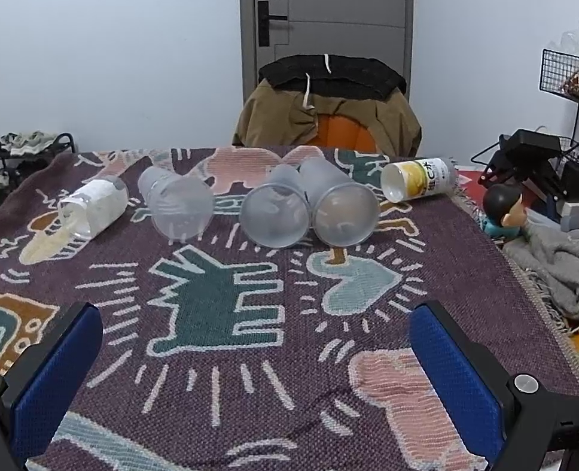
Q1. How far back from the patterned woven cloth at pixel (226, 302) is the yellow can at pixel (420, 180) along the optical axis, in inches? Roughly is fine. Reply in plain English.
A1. The depth offset of the yellow can at pixel (420, 180) relative to the patterned woven cloth at pixel (226, 302) is 7 in.

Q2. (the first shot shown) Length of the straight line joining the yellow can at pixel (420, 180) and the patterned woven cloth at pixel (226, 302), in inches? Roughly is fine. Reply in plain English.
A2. The distance of the yellow can at pixel (420, 180) from the patterned woven cloth at pixel (226, 302) is about 14 in.

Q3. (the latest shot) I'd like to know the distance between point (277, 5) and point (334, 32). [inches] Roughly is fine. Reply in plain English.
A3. A string stretched from point (277, 5) to point (334, 32) would measure 12 in.

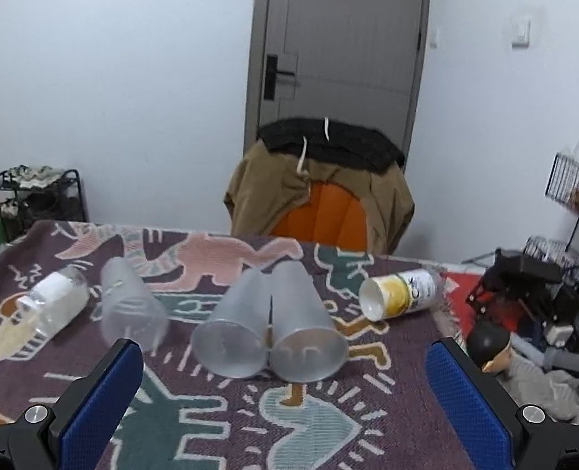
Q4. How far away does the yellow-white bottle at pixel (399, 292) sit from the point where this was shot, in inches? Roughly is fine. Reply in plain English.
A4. The yellow-white bottle at pixel (399, 292) is at a depth of 18 in.

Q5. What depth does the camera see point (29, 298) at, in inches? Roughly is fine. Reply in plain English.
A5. Looking through the camera, point (29, 298) is about 13 in away.

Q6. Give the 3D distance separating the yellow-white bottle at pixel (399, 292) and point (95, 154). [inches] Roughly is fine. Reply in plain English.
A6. The yellow-white bottle at pixel (399, 292) and point (95, 154) are 75 in apart.

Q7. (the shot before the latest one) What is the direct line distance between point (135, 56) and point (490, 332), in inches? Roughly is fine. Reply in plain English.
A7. Point (135, 56) and point (490, 332) are 76 in apart.

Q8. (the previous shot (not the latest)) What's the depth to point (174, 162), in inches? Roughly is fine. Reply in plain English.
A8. Relative to the camera, point (174, 162) sits at a depth of 26 in.

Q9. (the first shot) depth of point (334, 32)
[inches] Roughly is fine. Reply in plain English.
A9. The camera is separated from point (334, 32) by 65 in.

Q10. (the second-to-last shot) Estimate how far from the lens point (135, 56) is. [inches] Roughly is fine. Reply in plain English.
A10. The estimated depth of point (135, 56) from the camera is 65 in.

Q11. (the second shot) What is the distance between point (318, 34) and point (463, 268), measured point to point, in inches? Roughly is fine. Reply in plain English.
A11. The distance separating point (318, 34) and point (463, 268) is roughly 54 in.

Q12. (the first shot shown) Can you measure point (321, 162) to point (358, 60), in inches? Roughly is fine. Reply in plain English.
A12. Straight-line distance, point (321, 162) to point (358, 60): 31 in.

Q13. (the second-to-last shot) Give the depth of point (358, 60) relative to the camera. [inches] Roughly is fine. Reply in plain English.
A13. Measured from the camera, point (358, 60) is 45 in away.

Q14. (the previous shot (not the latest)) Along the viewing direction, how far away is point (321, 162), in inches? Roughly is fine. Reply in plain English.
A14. Point (321, 162) sits 22 in from the camera.

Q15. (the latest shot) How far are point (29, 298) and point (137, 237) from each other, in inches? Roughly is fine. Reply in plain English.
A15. The distance from point (29, 298) to point (137, 237) is 10 in.

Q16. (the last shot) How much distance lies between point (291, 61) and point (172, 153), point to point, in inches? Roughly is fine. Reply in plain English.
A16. A straight line from point (291, 61) to point (172, 153) would be 32 in long.

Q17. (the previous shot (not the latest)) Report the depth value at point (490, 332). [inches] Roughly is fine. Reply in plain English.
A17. The range from the camera to point (490, 332) is 13 in.

